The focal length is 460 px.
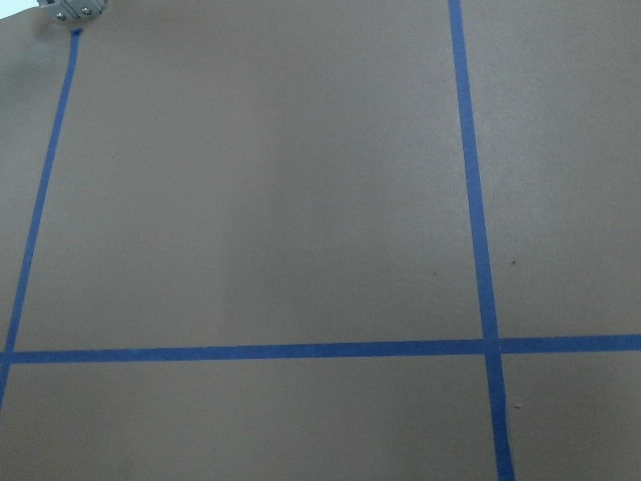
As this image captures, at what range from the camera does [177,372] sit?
35.5cm

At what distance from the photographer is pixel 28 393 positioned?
0.379 metres

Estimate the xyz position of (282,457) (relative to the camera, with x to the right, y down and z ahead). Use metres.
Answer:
(-0.026, 0.150, 0.317)

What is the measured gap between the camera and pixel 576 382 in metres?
0.291

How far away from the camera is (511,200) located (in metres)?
0.339

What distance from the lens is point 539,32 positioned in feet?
1.247

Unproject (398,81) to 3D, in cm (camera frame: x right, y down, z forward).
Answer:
(6.6, -13.5, 39.6)

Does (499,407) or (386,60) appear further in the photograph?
(386,60)

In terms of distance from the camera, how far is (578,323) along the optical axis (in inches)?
11.90

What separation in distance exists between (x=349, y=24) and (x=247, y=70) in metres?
0.104

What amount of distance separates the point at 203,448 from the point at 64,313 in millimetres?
175

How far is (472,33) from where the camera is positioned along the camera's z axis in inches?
15.55

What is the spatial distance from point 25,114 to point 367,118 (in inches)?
14.56

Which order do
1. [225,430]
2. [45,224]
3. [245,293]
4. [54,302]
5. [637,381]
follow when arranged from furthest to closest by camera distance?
[45,224] → [54,302] → [245,293] → [225,430] → [637,381]

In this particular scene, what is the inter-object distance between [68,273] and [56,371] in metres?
0.085

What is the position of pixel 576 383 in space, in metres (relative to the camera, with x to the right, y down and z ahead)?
(0.162, 0.091, 0.291)

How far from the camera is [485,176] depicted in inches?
13.78

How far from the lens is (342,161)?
1.257 ft

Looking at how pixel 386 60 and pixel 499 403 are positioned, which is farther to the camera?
pixel 386 60

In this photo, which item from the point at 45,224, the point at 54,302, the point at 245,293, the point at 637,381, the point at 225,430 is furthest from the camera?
the point at 45,224

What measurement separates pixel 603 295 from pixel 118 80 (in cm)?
47.5

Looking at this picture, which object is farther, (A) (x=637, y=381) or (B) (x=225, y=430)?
(B) (x=225, y=430)

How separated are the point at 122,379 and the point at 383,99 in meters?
0.312
